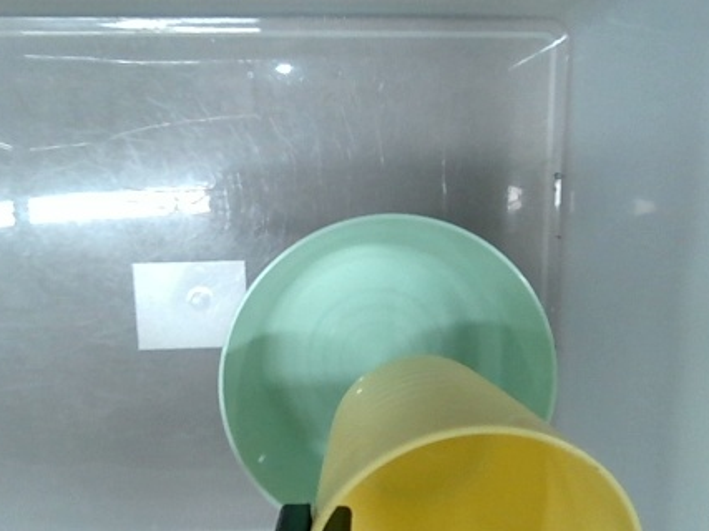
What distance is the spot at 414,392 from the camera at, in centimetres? 18.3
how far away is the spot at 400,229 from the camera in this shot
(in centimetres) 24.9
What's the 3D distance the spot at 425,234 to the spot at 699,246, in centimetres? 9.3
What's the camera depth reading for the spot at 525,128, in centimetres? 26.9
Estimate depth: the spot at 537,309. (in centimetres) 23.6
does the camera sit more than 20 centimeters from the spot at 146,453 yes
